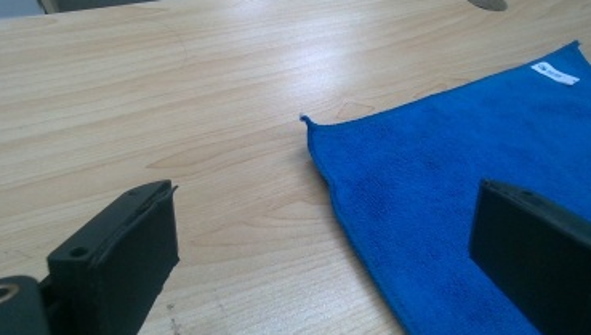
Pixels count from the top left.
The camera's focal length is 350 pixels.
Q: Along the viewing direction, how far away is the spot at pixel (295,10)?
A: Approximately 0.327 metres.
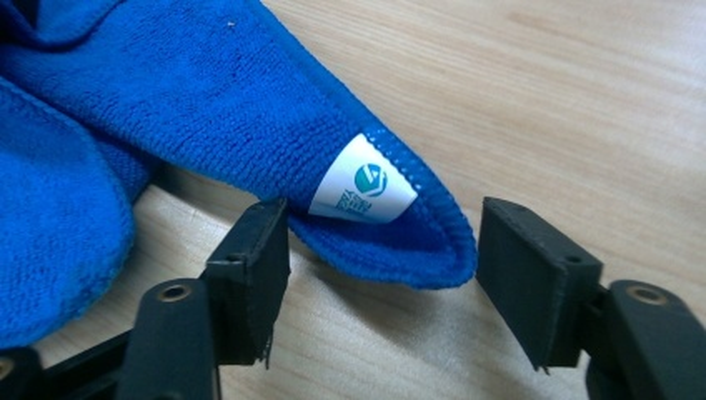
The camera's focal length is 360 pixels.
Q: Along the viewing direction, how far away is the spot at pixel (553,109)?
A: Approximately 0.138 metres.
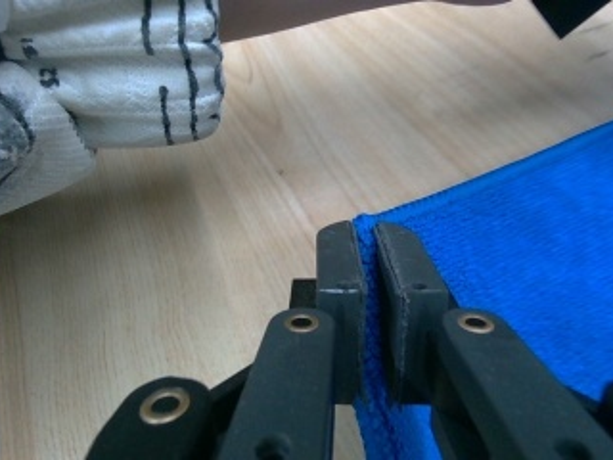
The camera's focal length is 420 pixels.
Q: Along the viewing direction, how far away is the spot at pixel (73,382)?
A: Approximately 0.137 metres.
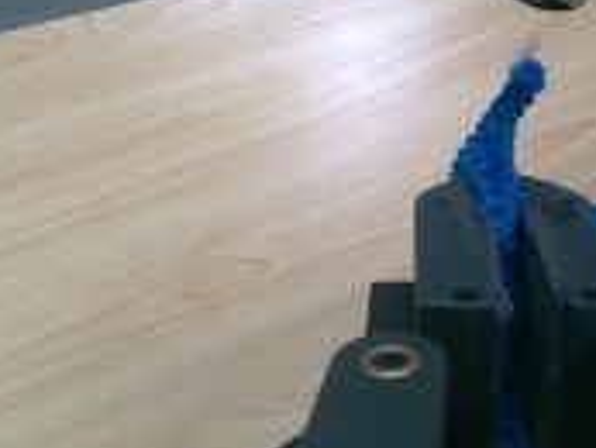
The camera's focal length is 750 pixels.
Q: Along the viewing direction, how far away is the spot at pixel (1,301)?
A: Approximately 0.270 metres.
